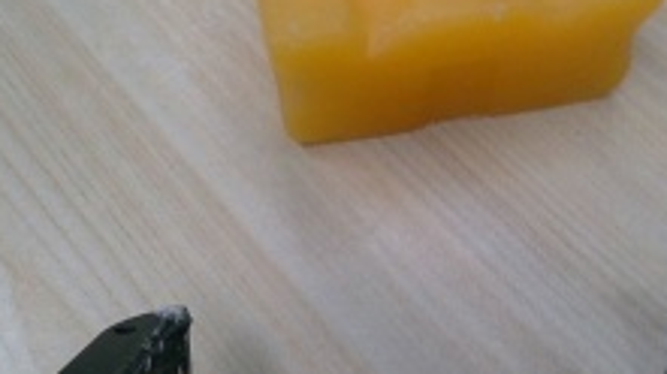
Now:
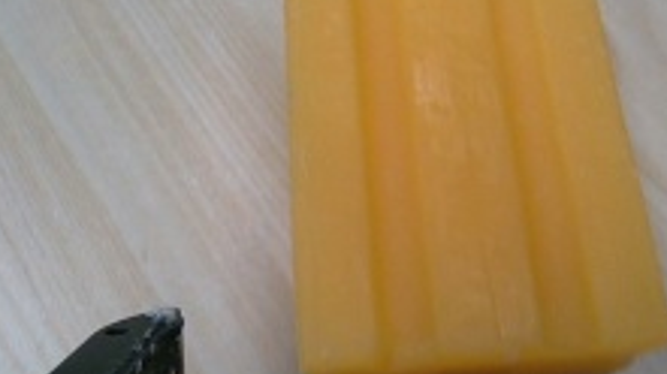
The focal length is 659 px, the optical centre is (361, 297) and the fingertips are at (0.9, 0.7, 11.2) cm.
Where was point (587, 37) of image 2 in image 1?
out of view
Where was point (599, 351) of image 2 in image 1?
[594, 7]
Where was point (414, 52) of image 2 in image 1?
out of view
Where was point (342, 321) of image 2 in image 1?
[310, 0]
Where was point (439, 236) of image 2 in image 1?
out of view
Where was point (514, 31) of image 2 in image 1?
out of view
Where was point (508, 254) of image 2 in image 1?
out of view
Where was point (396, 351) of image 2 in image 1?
[372, 30]
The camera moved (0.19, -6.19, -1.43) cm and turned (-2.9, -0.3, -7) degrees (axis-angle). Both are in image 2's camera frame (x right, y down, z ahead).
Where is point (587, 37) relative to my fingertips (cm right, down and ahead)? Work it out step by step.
In image 1: out of view, so can't triangulate
Depth ≈ 14.4 cm
Right of the camera = (x − centre x) × depth ÷ focal length = (587 − 361) × 14.4 ÷ 659 = 4.9 cm
Down from the camera = (y − centre y) × depth ÷ focal length = (37 − 297) × 14.4 ÷ 659 = -5.7 cm
From the fingertips = (right, down, depth) − fingertips = (4.9, -5.7, 14.4) − (0.9, 0.7, 11.2) = (4.0, -6.4, 3.2) cm
Between the fingers? no
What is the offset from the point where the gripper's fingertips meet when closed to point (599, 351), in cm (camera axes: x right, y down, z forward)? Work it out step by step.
In image 1: (594, 7)
Lens distortion: small
With the camera's turn undone = (594, 7) rotated by (2.9, 0.3, 7) degrees = (640, -2)
Parallax in y = -2 − 351 = -353 px
Pixels from centre = -2 − 297 = -299 px
Depth = (focal length × move down − pixels from centre × move ahead) ÷ parallax = (659 × (-6.19) − (-299) × (-1.43)) ÷ (-353) = (-4079.21 − 427.57) ÷ (-353) = -4506.78 ÷ (-353) = 12.8 cm
Right of the camera = (x − centre x) × depth ÷ focal length = (599 − 361) × 12.8 ÷ 659 = 4.6 cm
Down from the camera = (y − centre y) × depth ÷ focal length = (351 − 297) × 12.8 ÷ 659 = 1.0 cm
From the fingertips = (right, down, depth) − fingertips = (4.6, 1.0, 12.8) − (0.9, 0.7, 11.2) = (3.7, 0.3, 1.6) cm
Between the fingers? maybe
